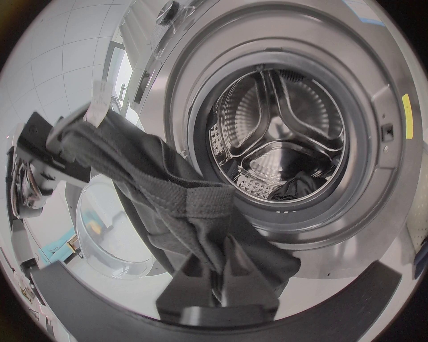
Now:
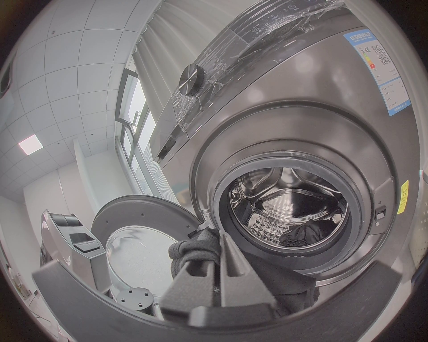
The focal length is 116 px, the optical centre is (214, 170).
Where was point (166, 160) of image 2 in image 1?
[142, 102]
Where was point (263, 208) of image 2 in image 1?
[251, 169]
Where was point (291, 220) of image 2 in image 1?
[280, 182]
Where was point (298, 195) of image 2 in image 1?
[287, 152]
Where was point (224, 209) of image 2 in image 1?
[202, 150]
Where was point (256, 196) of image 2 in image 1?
[243, 154]
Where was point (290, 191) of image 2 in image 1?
[279, 145]
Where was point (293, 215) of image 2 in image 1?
[283, 177]
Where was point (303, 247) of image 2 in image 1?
[295, 200]
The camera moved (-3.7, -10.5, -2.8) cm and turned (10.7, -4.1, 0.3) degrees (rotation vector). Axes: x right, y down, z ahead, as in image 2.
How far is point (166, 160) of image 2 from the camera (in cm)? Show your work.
Match in image 1: (142, 102)
Lens distortion: too large to triangulate
Depth ≈ 33.3 cm
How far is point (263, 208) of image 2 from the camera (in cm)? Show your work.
Match in image 1: (251, 169)
Lens distortion: too large to triangulate
Depth ≈ 54.5 cm
